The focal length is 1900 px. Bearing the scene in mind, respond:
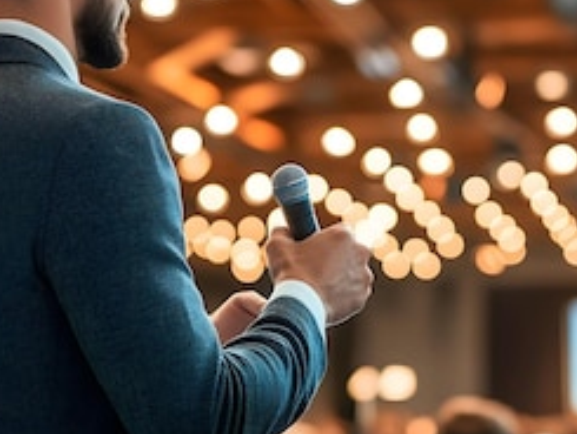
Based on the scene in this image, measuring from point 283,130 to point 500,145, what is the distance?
2716mm

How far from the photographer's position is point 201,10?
41.1 feet

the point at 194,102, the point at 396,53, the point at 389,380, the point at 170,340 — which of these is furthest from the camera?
the point at 389,380

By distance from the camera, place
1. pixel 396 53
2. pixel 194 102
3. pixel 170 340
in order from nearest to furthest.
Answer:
pixel 170 340 → pixel 396 53 → pixel 194 102

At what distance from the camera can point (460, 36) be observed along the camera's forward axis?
1317cm

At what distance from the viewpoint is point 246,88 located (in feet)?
51.6

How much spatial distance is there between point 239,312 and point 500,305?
1006 inches

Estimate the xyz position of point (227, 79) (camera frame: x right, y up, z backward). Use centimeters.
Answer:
(-51, 114, -1576)

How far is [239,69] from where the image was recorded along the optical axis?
15338 millimetres

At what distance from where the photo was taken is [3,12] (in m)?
1.63

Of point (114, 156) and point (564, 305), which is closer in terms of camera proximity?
point (114, 156)

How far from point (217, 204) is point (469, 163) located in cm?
413

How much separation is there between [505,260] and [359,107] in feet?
25.0

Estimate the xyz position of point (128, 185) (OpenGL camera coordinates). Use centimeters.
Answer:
(-12, 2, -148)

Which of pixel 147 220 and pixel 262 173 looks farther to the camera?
pixel 262 173

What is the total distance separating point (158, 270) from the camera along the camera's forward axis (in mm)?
1469

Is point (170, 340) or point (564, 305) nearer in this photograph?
point (170, 340)

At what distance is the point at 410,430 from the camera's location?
20.9 m

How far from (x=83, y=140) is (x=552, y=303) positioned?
25666 mm

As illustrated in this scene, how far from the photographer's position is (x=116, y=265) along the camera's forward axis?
1.45 meters

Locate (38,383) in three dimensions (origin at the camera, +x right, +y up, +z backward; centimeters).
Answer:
(-19, -13, -149)

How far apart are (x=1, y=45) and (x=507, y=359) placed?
25.6m

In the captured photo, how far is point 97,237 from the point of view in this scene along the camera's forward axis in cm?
146
